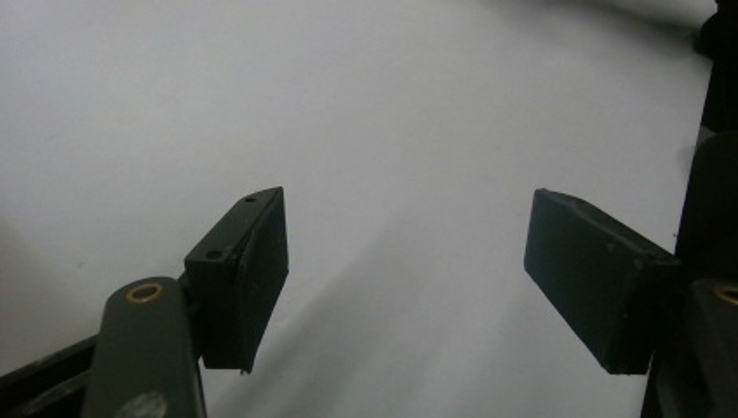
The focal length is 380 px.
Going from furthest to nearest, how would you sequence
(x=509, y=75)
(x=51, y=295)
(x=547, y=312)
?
(x=509, y=75) → (x=547, y=312) → (x=51, y=295)

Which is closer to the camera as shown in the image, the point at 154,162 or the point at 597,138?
the point at 154,162

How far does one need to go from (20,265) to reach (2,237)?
1.4 centimetres

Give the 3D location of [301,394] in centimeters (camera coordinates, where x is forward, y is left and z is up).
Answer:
(12.1, 2.2, -5.9)

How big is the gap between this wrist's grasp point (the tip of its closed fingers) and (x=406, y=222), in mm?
54

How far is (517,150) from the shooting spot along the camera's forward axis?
203 millimetres

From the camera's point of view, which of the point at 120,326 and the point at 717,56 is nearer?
the point at 120,326

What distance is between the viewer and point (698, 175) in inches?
8.38

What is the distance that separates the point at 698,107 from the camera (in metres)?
0.256

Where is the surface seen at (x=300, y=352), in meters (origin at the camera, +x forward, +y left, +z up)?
(0.128, 0.023, -0.049)

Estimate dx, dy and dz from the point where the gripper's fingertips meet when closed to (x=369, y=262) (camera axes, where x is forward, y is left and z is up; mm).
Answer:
(40, 10, -19)

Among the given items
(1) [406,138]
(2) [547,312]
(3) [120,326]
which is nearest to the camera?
(3) [120,326]

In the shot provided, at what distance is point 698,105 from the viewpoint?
25.8 centimetres

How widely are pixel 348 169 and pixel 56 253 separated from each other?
116mm

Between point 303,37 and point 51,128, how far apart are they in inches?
5.50

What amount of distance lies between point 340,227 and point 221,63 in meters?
0.121

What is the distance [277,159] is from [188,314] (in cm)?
11.4

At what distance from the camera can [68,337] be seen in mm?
119

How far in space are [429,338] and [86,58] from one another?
216 mm

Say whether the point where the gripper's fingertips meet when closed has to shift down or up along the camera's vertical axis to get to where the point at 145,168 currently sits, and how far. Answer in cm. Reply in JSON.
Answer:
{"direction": "up", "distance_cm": 1.9}

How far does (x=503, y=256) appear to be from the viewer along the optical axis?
163 mm

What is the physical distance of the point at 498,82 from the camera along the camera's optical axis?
0.238m

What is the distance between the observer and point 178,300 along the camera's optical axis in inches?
2.59

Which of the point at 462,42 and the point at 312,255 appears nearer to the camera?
the point at 312,255

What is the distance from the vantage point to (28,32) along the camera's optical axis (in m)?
0.196

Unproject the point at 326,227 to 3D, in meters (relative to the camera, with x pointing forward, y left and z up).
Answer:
(0.157, 0.018, -0.007)

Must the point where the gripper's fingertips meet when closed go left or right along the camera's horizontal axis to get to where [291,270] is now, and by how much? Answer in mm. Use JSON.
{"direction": "left", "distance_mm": 39}
